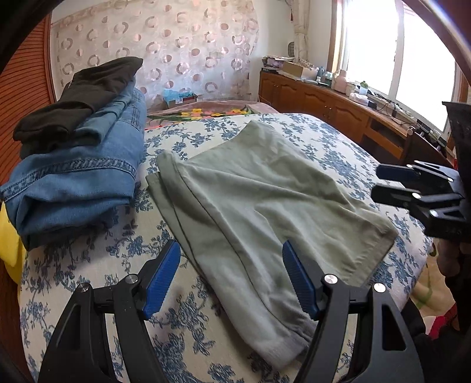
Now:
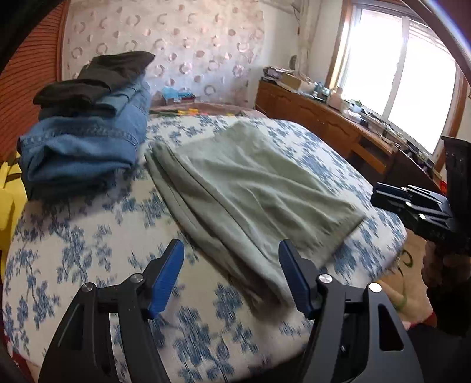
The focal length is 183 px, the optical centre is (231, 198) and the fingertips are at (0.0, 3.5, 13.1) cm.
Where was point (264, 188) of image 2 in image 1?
[287, 207]
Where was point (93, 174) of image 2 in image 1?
[87, 218]
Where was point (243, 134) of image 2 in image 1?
[257, 138]
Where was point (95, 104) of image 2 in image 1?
[75, 132]
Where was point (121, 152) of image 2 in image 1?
[115, 187]
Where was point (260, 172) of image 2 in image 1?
[281, 185]
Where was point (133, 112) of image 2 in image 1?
[124, 131]
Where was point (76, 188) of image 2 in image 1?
[73, 232]
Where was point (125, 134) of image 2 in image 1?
[116, 162]
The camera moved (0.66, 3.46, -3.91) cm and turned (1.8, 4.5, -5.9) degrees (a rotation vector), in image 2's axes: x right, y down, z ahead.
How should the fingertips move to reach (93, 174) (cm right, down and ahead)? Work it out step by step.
Match in image 1: (87, 218)
Lens distortion: too large to triangulate
Estimated depth ≈ 15.7 cm
Right of the camera ≈ -15.0 cm
Down from the camera ≈ -2.7 cm
From the fingertips = (right, down, depth) - fingertips = (-15.0, -2.7, 15.7) - (0.0, 3.5, 13.1) = (-15.0, -6.2, 2.6) cm
Would the fingertips close on that exact spot? no
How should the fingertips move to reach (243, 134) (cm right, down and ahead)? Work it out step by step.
Match in image 1: (257, 138)
Lens distortion: small
Without the rotation = (257, 138) rotated by (-1.8, -4.5, 5.9) degrees = (248, 147)
Shift in y = 147 - 134 = 13 px
Pixels from centre = 147 - 198 = -51 px
Depth = (focal length * move down - pixels from centre * move ahead) / shift = (183 * 3.46 - (-51) * (-3.91)) / 13 = (633.18 - 199.41) / 13 = 433.77 / 13 = 33.4 cm
Right of the camera ≈ 2.3 cm
Down from the camera ≈ -12.2 cm
From the fingertips = (right, down, depth) - fingertips = (2.3, -12.2, 33.4) - (0.0, 3.5, 13.1) = (2.3, -15.7, 20.3) cm
Would the fingertips close on that exact spot? no
